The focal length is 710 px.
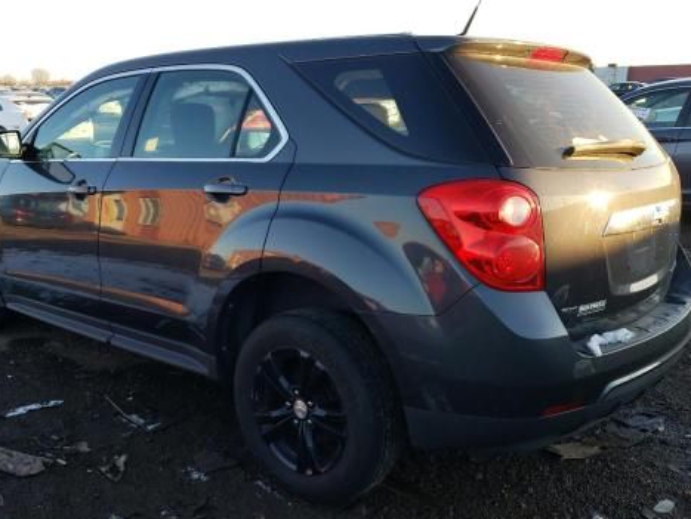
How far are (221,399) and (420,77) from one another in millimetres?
2109

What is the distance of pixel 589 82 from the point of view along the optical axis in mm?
3181

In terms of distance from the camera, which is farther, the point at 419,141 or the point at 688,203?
the point at 688,203

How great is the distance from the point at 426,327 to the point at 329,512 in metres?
0.94

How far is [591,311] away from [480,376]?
20.1 inches

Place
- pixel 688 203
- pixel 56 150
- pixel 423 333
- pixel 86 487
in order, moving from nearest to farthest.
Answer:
pixel 423 333 → pixel 86 487 → pixel 56 150 → pixel 688 203

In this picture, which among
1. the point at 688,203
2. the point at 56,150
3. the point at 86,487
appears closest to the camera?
the point at 86,487

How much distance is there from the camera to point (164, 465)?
311cm

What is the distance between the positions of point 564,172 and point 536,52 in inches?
26.3

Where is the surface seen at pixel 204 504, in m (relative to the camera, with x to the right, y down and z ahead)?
(-0.57, 1.00, 2.83)

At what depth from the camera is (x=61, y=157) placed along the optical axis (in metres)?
3.92

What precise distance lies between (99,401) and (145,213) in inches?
44.5

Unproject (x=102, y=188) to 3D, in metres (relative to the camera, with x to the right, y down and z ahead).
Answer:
(-1.23, -0.36, 3.53)

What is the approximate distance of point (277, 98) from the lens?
293 centimetres

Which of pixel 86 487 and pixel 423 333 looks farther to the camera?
pixel 86 487

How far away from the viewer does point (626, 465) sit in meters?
3.21

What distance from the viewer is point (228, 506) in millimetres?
2823

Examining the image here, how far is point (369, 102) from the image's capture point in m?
2.71

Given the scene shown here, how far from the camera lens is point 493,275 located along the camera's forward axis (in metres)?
2.33

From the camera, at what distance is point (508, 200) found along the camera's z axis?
2344mm

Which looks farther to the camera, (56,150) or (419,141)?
(56,150)

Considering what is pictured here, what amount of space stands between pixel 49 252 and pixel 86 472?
139 cm

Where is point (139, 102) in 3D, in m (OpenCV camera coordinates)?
(-1.04, -0.80, 3.54)
